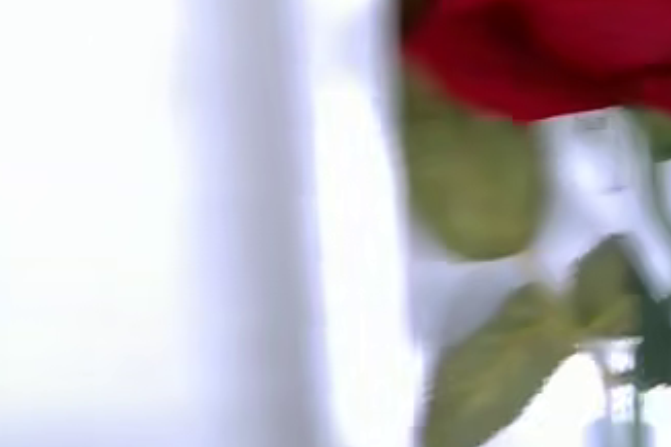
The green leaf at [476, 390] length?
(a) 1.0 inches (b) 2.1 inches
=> (b) 2.1 inches
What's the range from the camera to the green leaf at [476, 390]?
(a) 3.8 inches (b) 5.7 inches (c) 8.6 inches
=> (c) 8.6 inches
